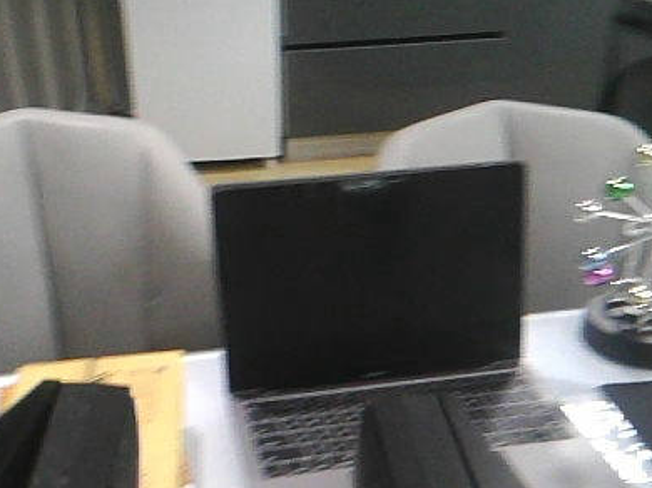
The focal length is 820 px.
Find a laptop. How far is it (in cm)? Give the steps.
Location: (370, 283)
Edges: (230, 383), (519, 328)
Span in pixels = sqrt((519 - 230)**2 + (383 - 328)**2) = 294 px
Actual span ~ 28.9 cm
Depth = focal length * actual span / span in pixels = 820 * 28.9 / 294 = 80.6 cm
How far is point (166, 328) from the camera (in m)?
1.097
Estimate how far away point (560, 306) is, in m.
1.056
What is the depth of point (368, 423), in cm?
11.2
